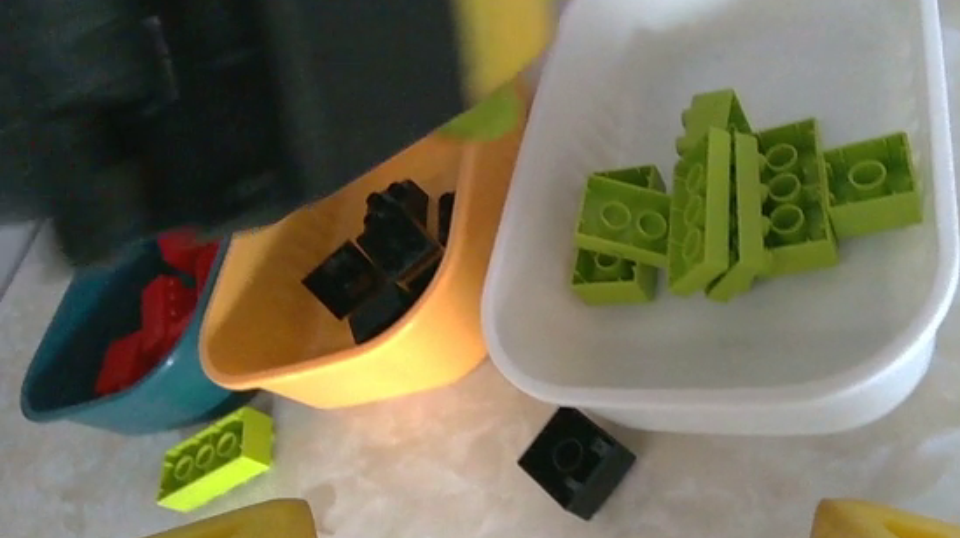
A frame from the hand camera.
In the photo, the black lego seen at (576,462) appears, relative to the loose lime lego seen at (212,456), more to the right.
Horizontal move in the image needed to bring the orange container seen at (350,353) to the black lego seen at (576,462): right.
Along the image's vertical axis, the orange container seen at (350,353) is displaced from the black lego seen at (576,462) in this direction: up.
In this shot, the vertical image direction of the loose lime lego seen at (212,456) with respect to the orange container seen at (350,353) is down.
